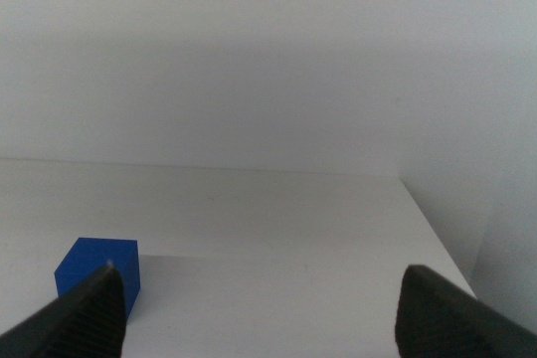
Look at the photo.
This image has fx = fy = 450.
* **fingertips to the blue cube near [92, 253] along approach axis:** 0.23 meters
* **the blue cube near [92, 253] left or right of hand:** left
